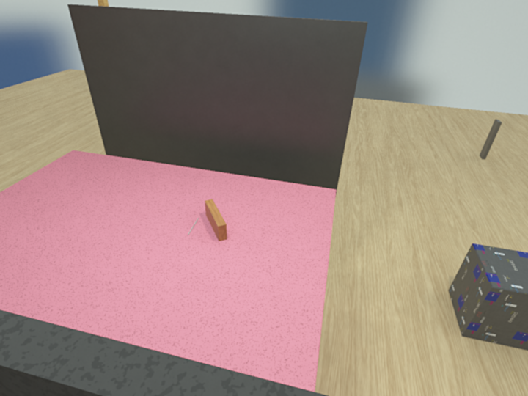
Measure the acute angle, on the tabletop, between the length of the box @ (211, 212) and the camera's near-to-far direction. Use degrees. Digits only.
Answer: 25
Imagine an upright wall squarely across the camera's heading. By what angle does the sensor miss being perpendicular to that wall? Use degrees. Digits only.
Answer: 57
